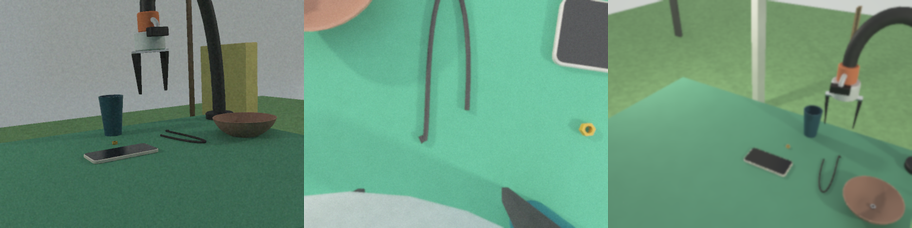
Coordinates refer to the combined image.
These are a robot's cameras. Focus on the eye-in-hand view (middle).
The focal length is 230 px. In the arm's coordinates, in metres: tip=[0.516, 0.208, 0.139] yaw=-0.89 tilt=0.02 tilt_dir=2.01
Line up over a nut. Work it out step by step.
Nut: at (590, 131)
Where the gripper would land: (444, 160)
Error right in the picture ≈ 0.159 m
Error up in the picture ≈ 0.032 m
Picture right, in the arm's axes = (cos(yaw), sin(yaw)) = (cos(-0.89), sin(-0.89)) = (0.629, -0.777)
Picture up, in the arm's axes = (-sin(yaw), cos(yaw)) = (0.777, 0.629)
Move = error right × picture right + error up × picture up = 0.159 × (0.629, -0.777) + 0.032 × (0.777, 0.629) = (0.125, -0.103) m
Goal = tip + move = (0.516, 0.208) + (0.125, -0.103) = (0.641, 0.105) m
Distance to move = √(0.125² + (-0.103)²) = 0.162 m
Lined up before the move (within 0.02 m)? 0.162 ≥ 0.02, so no
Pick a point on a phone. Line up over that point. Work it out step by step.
Phone: at (606, 37)
Where the gripper would land: (444, 160)
Error right in the picture ≈ 0.175 m
Error up in the picture ≈ 0.131 m
Picture right, in the arm's axes = (cos(yaw), sin(yaw)) = (cos(-0.89), sin(-0.89)) = (0.629, -0.777)
Picture up, in the arm's axes = (-sin(yaw), cos(yaw)) = (0.777, 0.629)
Move = error right × picture right + error up × picture up = 0.175 × (0.629, -0.777) + 0.131 × (0.777, 0.629) = (0.212, -0.054) m
Goal = tip + move = (0.516, 0.208) + (0.212, -0.054) = (0.728, 0.154) m
Distance to move = √(0.212² + (-0.054)²) = 0.219 m
Lined up before the move (within 0.02 m)? 0.219 ≥ 0.02, so no
